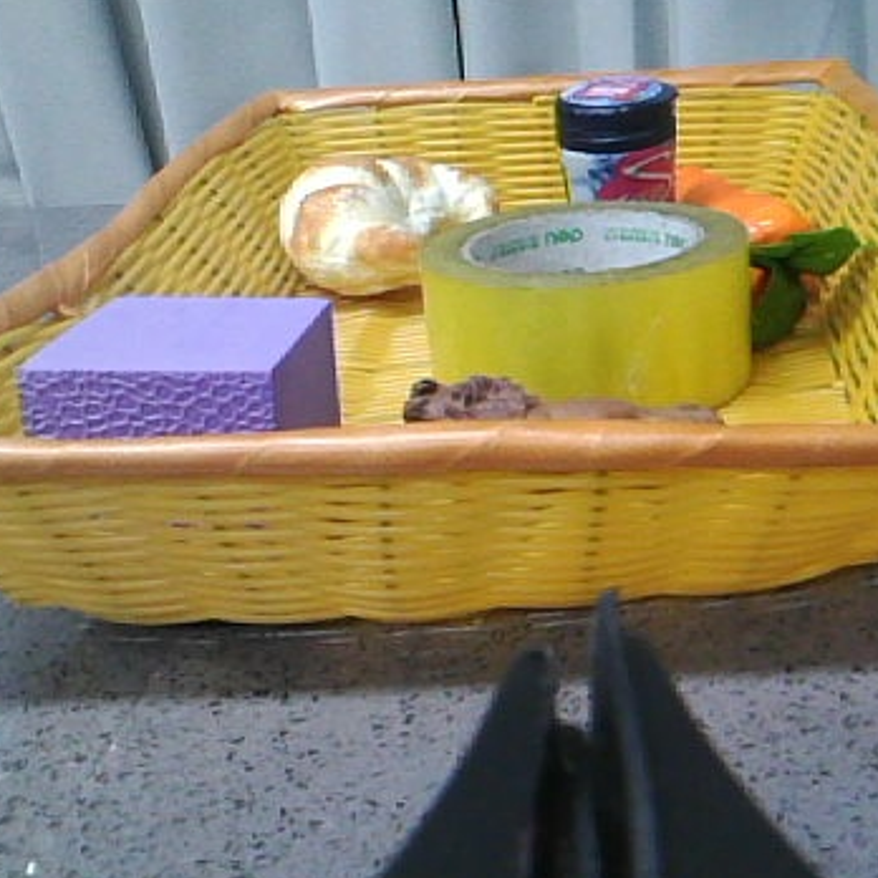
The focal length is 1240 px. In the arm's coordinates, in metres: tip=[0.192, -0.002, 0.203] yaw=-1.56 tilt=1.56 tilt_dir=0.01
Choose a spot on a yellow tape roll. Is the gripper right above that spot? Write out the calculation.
Yellow tape roll: pixel (589, 298)
Where the gripper would land: below the image
Error right in the image ≈ 0.001 m
Error up in the image ≈ 0.256 m
Image right, in the arm's axes = (cos(yaw), sin(yaw)) = (cos(-1.56), sin(-1.56)) = (0.011, -1.000)
Image up, in the arm's axes = (-sin(yaw), cos(yaw)) = (1.000, 0.011)
Move = error right × image right + error up × image up = 0.001 × (0.011, -1.000) + 0.256 × (1.000, 0.011) = (0.256, 0.002) m
Target = tip + move = (0.192, -0.002) + (0.256, 0.002) = (0.448, 0.000) m
Length of the move = √(0.256² + 0.002²) = 0.256 m
Lined up (within 0.02 m)? 0.256 ≥ 0.02, so no
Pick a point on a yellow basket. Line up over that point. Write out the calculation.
Yellow basket: pixel (518, 503)
Where the gripper would land: below the image
Error right in the image ≈ -0.016 m
Error up in the image ≈ 0.140 m
Image right, in the arm's axes = (cos(yaw), sin(yaw)) = (cos(-1.56), sin(-1.56)) = (0.011, -1.000)
Image up, in the arm's axes = (-sin(yaw), cos(yaw)) = (1.000, 0.011)
Move = error right × image right + error up × image up = -0.016 × (0.011, -1.000) + 0.140 × (1.000, 0.011) = (0.140, 0.018) m
Target = tip + move = (0.192, -0.002) + (0.140, 0.018) = (0.332, 0.016) m
Length of the move = √(0.140² + 0.018²) = 0.141 m
Lined up before the move (within 0.02 m)? 0.141 ≥ 0.02, so no
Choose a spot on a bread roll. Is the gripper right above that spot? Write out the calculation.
Bread roll: pixel (374, 218)
Where the gripper would land: below the image
Error right in the image ≈ -0.083 m
Error up in the image ≈ 0.395 m
Image right, in the arm's axes = (cos(yaw), sin(yaw)) = (cos(-1.56), sin(-1.56)) = (0.011, -1.000)
Image up, in the arm's axes = (-sin(yaw), cos(yaw)) = (1.000, 0.011)
Move = error right × image right + error up × image up = -0.083 × (0.011, -1.000) + 0.395 × (1.000, 0.011) = (0.394, 0.087) m
Target = tip + move = (0.192, -0.002) + (0.394, 0.087) = (0.586, 0.085) m
Length of the move = √(0.394² + 0.087²) = 0.403 m
Lined up (within 0.02 m)? 0.403 ≥ 0.02, so no
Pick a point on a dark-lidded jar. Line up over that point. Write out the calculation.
Dark-lidded jar: pixel (616, 137)
Where the gripper would land: below the image
Error right in the image ≈ 0.017 m
Error up in the image ≈ 0.387 m
Image right, in the arm's axes = (cos(yaw), sin(yaw)) = (cos(-1.56), sin(-1.56)) = (0.011, -1.000)
Image up, in the arm's axes = (-sin(yaw), cos(yaw)) = (1.000, 0.011)
Move = error right × image right + error up × image up = 0.017 × (0.011, -1.000) + 0.387 × (1.000, 0.011) = (0.387, -0.013) m
Target = tip + move = (0.192, -0.002) + (0.387, -0.013) = (0.579, -0.015) m
Length of the move = √(0.387² + (-0.013)²) = 0.387 m
Lined up before the move (within 0.02 m)? 0.387 ≥ 0.02, so no
